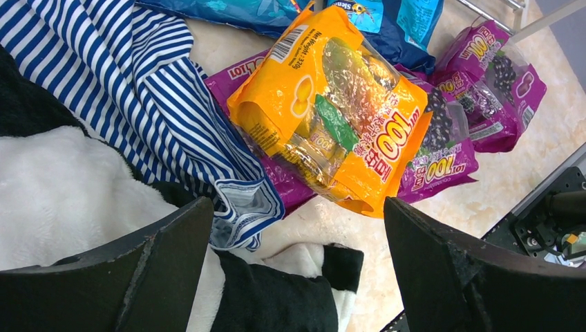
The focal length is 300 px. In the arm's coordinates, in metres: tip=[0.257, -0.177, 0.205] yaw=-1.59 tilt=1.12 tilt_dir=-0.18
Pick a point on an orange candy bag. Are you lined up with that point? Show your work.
Orange candy bag: at (326, 106)
Where the gripper would land if it went straight down: (257, 216)
Gap right in the picture ≈ 0.049 m
Gap up in the picture ≈ 0.092 m
Picture right, in the arm's axes = (cos(yaw), sin(yaw)) = (cos(-1.59), sin(-1.59)) = (-0.019, -1.000)
Picture up, in the arm's axes = (-sin(yaw), cos(yaw)) = (1.000, -0.019)
Move = gap right × picture right + gap up × picture up = 0.049 × (-0.019, -1.000) + 0.092 × (1.000, -0.019) = (0.091, -0.051) m
Goal = tip + move = (0.257, -0.177) + (0.091, -0.051) = (0.348, -0.228) m
Length of the move = √(0.091² + (-0.051)²) = 0.104 m
Lined up (within 0.02 m)? 0.104 ≥ 0.02, so no
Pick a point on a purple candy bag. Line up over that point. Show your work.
Purple candy bag: at (485, 74)
Where the gripper would land if it went straight down: (257, 216)
Gap right in the picture ≈ 0.296 m
Gap up in the picture ≈ 0.190 m
Picture right, in the arm's axes = (cos(yaw), sin(yaw)) = (cos(-1.59), sin(-1.59)) = (-0.019, -1.000)
Picture up, in the arm's axes = (-sin(yaw), cos(yaw)) = (1.000, -0.019)
Move = gap right × picture right + gap up × picture up = 0.296 × (-0.019, -1.000) + 0.190 × (1.000, -0.019) = (0.184, -0.300) m
Goal = tip + move = (0.257, -0.177) + (0.184, -0.300) = (0.441, -0.477) m
Length of the move = √(0.184² + (-0.300)²) = 0.352 m
Lined up already (within 0.02 m)? 0.352 ≥ 0.02, so no
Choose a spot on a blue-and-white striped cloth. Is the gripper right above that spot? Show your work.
Blue-and-white striped cloth: at (100, 50)
Where the gripper would land if it went straight down: (257, 216)
Gap right in the picture ≈ -0.144 m
Gap up in the picture ≈ 0.146 m
Picture right, in the arm's axes = (cos(yaw), sin(yaw)) = (cos(-1.59), sin(-1.59)) = (-0.019, -1.000)
Picture up, in the arm's axes = (-sin(yaw), cos(yaw)) = (1.000, -0.019)
Move = gap right × picture right + gap up × picture up = -0.144 × (-0.019, -1.000) + 0.146 × (1.000, -0.019) = (0.149, 0.141) m
Goal = tip + move = (0.257, -0.177) + (0.149, 0.141) = (0.406, -0.036) m
Length of the move = √(0.149² + 0.141²) = 0.205 m
Lined up (within 0.02 m)? 0.205 ≥ 0.02, so no
